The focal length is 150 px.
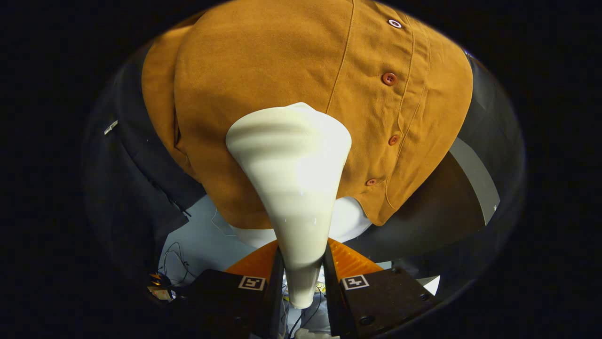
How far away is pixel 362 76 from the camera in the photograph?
7.2 centimetres

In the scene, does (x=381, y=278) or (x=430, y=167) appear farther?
(x=430, y=167)

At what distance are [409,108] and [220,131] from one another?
0.146m

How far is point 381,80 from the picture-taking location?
0.241ft

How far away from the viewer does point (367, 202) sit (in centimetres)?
19.0

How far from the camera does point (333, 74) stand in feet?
0.234

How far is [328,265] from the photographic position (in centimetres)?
8.8

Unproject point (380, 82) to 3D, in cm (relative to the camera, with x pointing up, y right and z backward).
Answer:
(7.2, 5.1, -7.5)

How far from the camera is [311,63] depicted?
6.5 cm

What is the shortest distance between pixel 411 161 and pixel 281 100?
0.487 feet

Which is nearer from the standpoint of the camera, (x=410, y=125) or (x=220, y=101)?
(x=220, y=101)

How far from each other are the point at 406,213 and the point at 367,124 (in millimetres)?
210

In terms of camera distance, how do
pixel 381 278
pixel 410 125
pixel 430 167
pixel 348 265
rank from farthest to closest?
1. pixel 430 167
2. pixel 410 125
3. pixel 348 265
4. pixel 381 278

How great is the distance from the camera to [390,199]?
18.7 centimetres

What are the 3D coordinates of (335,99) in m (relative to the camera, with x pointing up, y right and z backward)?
(0.055, 0.019, -0.085)

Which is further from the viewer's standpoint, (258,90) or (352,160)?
(352,160)

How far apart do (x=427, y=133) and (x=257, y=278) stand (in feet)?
0.646

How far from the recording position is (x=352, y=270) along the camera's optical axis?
7.8 centimetres

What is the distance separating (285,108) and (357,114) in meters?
0.050

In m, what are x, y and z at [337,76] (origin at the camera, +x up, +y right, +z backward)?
(0.069, 0.020, -0.073)

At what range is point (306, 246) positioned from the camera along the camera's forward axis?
3.88 inches

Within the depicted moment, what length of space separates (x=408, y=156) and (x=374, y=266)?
4.92 inches

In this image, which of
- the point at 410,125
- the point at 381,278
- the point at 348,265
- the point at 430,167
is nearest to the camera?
the point at 381,278
